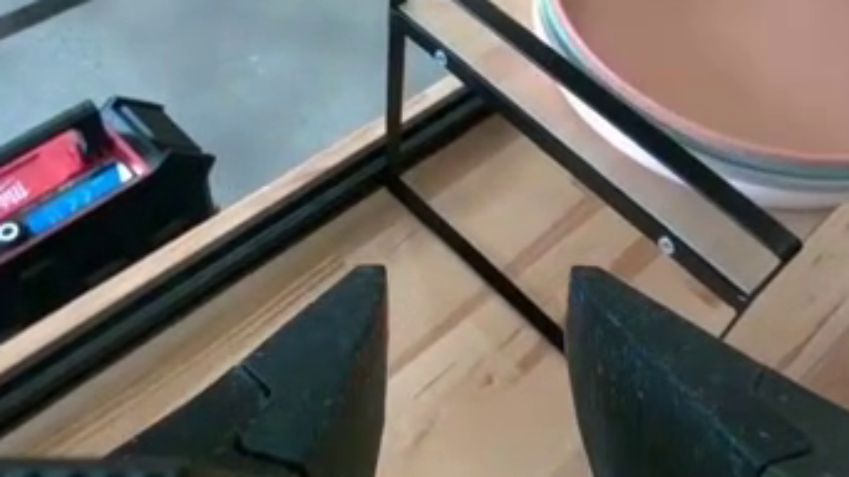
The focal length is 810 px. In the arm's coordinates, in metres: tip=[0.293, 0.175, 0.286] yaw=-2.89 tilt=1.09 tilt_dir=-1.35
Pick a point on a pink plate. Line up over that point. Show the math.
Pink plate: pixel (770, 11)
Spot straight below the gripper: below the image
Offset right in the image: about 0.157 m
Offset up in the image: about 0.235 m
Image right, in the arm's axes = (cos(yaw), sin(yaw)) = (cos(-2.89), sin(-2.89)) = (-0.969, -0.249)
Image up, in the arm's axes = (-sin(yaw), cos(yaw)) = (0.249, -0.969)
Move = offset right * image right + offset up * image up = 0.157 * (-0.969, -0.249) + 0.235 * (0.249, -0.969) = (-0.094, -0.267) m
Target = tip + move = (0.293, 0.175) + (-0.094, -0.267) = (0.199, -0.092) m
Distance to move = sqrt((-0.094)^2 + (-0.267)^2) = 0.283 m
Lined up to begin with (within 0.02 m)? 0.283 >= 0.02, so no
